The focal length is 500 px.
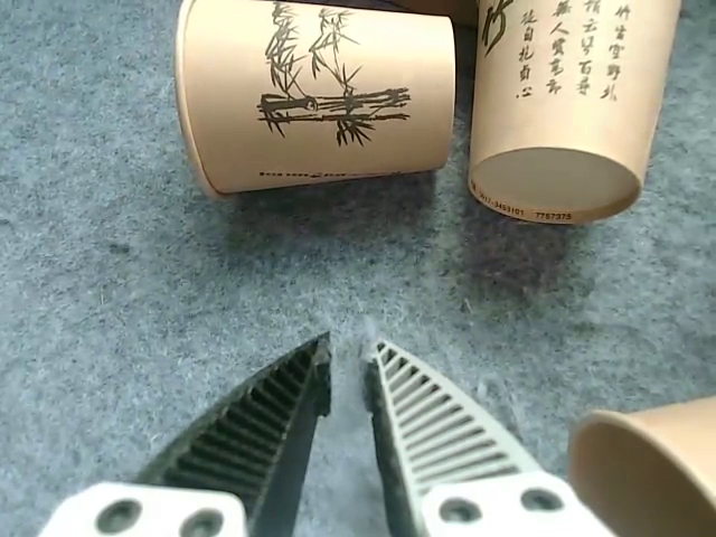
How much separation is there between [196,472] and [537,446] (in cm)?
11.6

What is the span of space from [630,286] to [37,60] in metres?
0.304

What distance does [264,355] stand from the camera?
187mm

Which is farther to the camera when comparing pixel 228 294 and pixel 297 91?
pixel 228 294

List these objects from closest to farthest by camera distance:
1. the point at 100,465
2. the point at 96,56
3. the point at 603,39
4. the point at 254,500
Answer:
the point at 254,500, the point at 603,39, the point at 100,465, the point at 96,56

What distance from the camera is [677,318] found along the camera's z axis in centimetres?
17.1

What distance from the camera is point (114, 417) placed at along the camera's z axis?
0.611ft

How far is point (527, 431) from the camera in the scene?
6.45 inches

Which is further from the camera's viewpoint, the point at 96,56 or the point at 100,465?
the point at 96,56

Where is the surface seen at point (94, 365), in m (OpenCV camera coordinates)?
(-0.101, 0.037, 0.196)

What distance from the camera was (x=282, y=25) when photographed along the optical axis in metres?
0.161

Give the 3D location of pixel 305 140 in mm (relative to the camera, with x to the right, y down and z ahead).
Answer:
(-17, -42, 167)

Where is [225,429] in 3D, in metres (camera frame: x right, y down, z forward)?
(-0.025, 0.031, 0.097)

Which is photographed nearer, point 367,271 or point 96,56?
point 367,271

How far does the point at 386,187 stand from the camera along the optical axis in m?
0.207

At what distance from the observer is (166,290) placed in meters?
0.204

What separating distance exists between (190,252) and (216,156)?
0.056 m

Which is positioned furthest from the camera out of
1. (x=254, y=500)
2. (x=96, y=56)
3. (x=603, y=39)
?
(x=96, y=56)

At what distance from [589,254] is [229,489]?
5.95 inches

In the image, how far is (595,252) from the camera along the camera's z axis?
0.602 feet

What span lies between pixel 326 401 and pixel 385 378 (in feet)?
0.062

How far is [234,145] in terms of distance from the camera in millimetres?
166

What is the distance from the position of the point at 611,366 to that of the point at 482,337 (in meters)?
0.042
